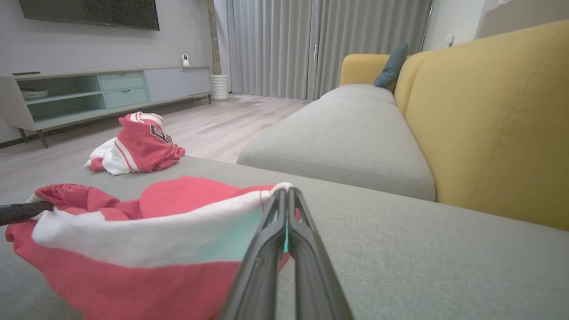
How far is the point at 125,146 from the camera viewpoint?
41.7 centimetres

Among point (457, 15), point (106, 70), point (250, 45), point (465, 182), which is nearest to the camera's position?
point (465, 182)

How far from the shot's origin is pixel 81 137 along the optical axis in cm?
176.2

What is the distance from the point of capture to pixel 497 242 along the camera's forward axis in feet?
0.89

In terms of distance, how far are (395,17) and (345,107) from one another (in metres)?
2.81

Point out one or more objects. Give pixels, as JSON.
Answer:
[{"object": "garment", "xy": [147, 248]}]

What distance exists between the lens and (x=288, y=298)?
0.20m

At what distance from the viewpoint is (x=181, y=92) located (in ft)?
8.59

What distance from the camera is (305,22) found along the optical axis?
326.9cm

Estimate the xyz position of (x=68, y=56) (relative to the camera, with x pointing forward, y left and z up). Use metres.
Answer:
(1.810, 1.897, 1.063)

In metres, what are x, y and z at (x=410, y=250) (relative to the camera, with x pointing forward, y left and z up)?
(0.251, -0.145, -0.084)

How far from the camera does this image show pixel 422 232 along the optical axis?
0.28 m

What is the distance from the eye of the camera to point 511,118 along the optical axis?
14.47 inches

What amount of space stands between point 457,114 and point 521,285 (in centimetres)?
46.6

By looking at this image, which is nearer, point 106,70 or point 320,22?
point 106,70

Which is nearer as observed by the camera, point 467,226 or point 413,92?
point 467,226

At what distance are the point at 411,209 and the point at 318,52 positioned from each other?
144.35 inches

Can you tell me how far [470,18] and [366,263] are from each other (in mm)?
2000
